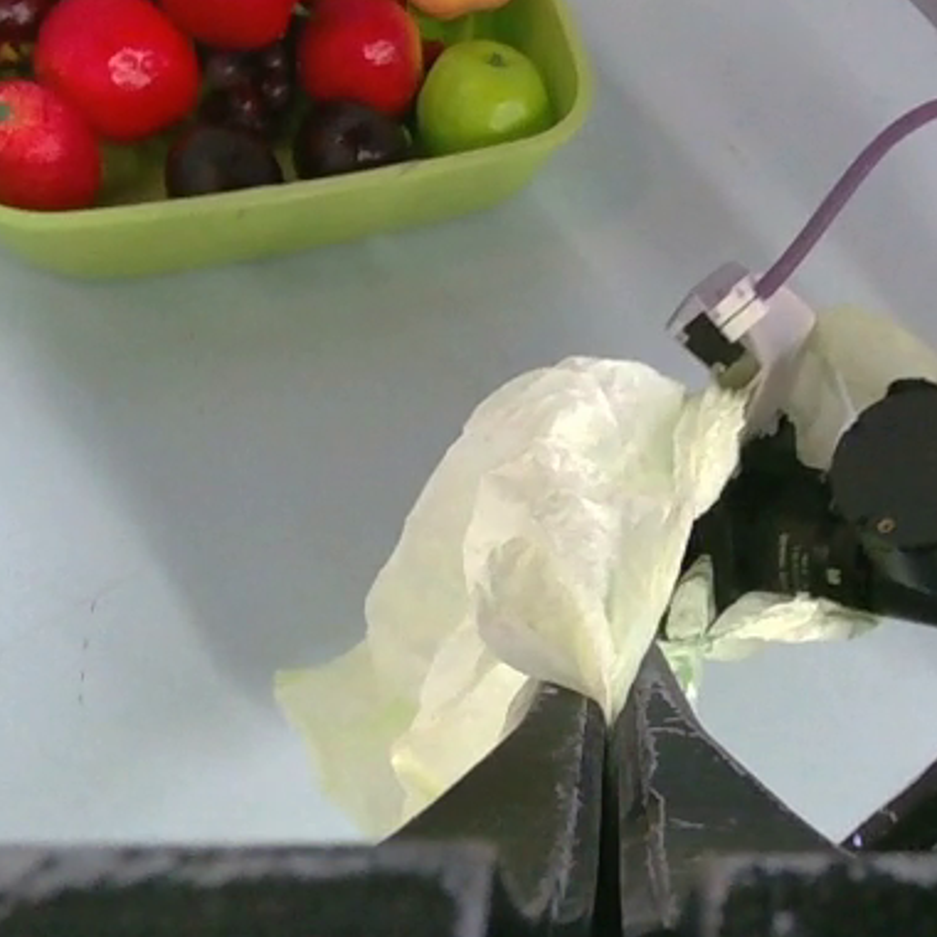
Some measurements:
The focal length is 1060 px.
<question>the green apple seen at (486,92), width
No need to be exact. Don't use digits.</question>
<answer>seven centimetres</answer>
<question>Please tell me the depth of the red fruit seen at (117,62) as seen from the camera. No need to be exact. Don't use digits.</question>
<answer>fifty-five centimetres</answer>
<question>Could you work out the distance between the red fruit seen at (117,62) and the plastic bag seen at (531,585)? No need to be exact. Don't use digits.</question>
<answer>fifty-six centimetres</answer>
